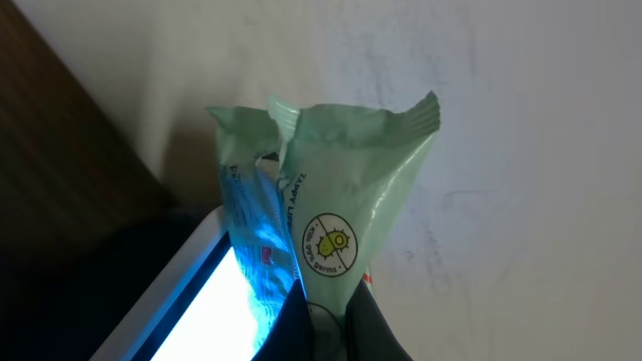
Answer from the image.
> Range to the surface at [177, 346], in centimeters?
10.3cm
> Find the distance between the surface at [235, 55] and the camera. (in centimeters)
15.4cm
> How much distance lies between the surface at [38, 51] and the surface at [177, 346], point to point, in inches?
6.0in
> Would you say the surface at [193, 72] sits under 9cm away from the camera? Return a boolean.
false
